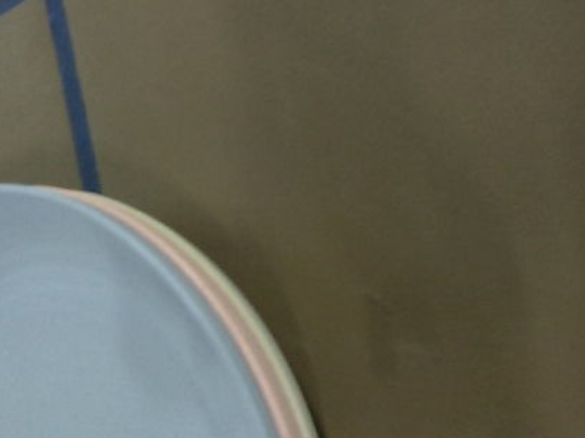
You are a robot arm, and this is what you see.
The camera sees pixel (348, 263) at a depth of 21.4 cm.
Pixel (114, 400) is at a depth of 23.4 cm.
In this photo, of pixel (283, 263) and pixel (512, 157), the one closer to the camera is pixel (512, 157).
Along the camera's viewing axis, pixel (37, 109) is 27.5 cm out.
